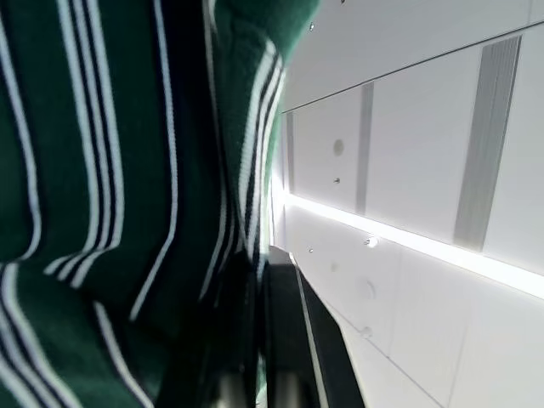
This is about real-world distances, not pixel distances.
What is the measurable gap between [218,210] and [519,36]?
4.923 ft

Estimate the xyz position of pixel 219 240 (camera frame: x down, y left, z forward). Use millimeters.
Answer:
(7, 18, 93)

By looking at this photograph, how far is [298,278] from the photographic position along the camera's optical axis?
0.235ft

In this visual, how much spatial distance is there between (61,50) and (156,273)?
84mm

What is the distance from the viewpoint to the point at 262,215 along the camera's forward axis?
79mm

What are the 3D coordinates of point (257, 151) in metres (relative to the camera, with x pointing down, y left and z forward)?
(-0.020, 0.004, 0.073)

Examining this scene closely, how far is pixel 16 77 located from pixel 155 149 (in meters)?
0.05

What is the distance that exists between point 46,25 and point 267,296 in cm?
11.5

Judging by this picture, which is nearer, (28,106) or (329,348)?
(329,348)

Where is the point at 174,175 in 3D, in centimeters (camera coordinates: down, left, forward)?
(-1.7, 3.4, 9.3)

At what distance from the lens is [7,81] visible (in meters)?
0.09

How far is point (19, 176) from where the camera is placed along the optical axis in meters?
0.10

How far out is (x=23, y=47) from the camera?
8.6cm

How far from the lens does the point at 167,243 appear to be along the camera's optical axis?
9.7 centimetres

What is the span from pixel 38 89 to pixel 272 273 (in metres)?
0.10

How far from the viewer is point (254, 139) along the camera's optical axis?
72mm

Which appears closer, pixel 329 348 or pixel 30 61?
pixel 329 348

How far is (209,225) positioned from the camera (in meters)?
0.09

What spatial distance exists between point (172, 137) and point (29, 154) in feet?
0.18

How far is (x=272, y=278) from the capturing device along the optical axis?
0.07 metres
